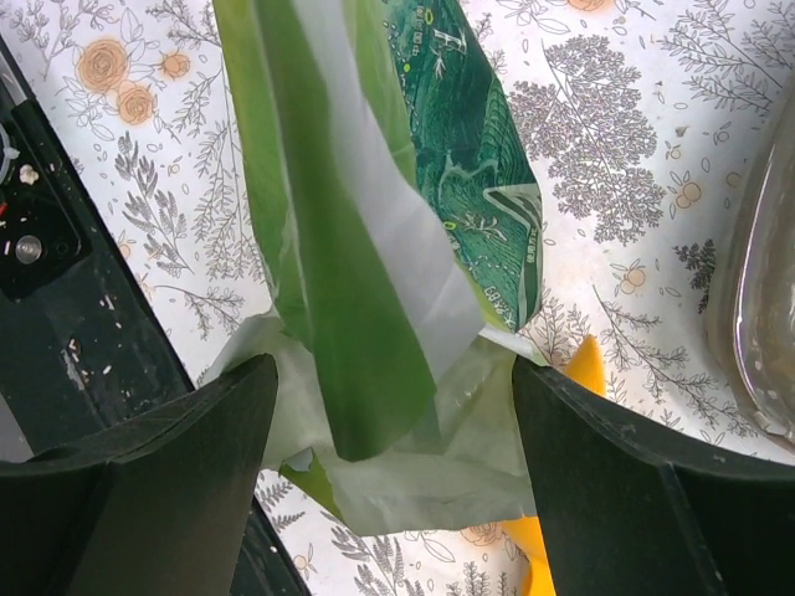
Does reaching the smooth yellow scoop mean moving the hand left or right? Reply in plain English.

From what I can see, right.

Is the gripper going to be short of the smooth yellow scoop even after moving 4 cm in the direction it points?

Yes.

